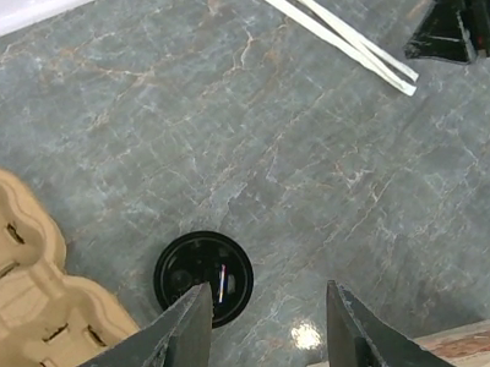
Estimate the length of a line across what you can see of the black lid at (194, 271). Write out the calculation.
True size ≈ 8.8 cm
Edge pixels: (160, 258), (250, 293)
Size in pixels = √((250 - 160)² + (293 - 258)²) = 97 px
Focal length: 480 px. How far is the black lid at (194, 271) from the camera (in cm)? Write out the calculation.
Distance = focal length · true size / size in pixels = 480 · 8.8 / 97 = 43.5 cm
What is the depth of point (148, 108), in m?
0.481
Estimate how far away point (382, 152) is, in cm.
52.9
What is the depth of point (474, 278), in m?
0.521
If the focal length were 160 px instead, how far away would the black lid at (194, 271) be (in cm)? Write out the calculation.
Distance = focal length · true size / size in pixels = 160 · 8.8 / 97 = 14.5 cm
